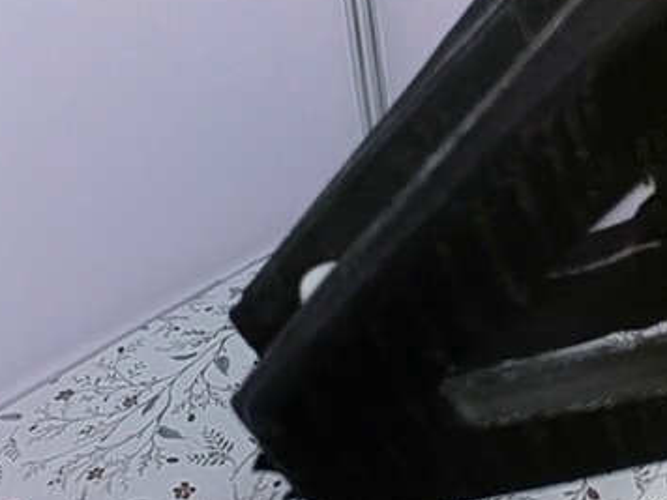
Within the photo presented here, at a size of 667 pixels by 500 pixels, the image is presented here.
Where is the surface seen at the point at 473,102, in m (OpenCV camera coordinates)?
(0.014, -0.015, 0.061)

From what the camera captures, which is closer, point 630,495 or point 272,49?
point 630,495

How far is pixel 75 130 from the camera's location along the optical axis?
0.58 m

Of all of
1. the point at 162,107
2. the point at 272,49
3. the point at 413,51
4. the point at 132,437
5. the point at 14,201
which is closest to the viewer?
the point at 132,437

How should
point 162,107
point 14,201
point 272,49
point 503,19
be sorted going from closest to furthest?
point 503,19
point 14,201
point 162,107
point 272,49

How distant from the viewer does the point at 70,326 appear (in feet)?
2.02

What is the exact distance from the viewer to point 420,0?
2.499 feet

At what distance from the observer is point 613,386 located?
0.05 metres

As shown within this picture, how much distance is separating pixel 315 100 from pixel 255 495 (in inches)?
20.96

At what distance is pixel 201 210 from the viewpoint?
712 millimetres

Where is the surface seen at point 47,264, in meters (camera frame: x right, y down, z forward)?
(-0.281, 0.015, 0.588)

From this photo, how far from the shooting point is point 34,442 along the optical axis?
494mm

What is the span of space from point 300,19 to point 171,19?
18.9cm

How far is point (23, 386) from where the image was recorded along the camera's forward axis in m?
0.57

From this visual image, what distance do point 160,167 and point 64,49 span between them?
166 mm

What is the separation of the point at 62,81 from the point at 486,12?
58.2cm

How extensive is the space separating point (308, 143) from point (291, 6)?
0.577 ft

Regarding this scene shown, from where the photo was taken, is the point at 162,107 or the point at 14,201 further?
the point at 162,107

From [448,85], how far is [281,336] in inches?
1.19

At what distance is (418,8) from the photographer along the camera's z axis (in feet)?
2.52

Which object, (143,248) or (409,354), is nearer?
(409,354)

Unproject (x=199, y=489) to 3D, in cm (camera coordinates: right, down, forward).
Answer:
(-9.7, 17.0, 42.8)

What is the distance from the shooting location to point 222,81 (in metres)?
0.70
